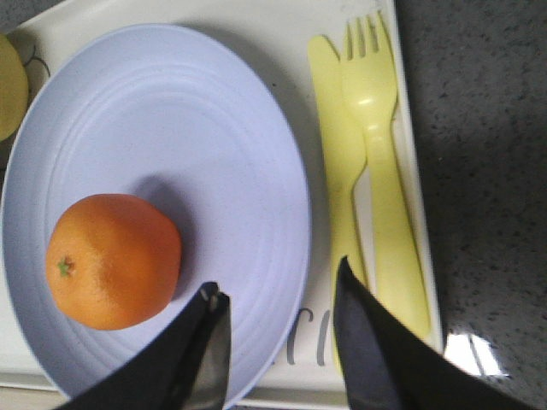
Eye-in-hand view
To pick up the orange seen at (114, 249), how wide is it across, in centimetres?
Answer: 6.7 cm
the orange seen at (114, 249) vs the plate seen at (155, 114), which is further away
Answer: the plate
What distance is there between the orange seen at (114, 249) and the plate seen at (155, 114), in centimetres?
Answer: 10.0 cm
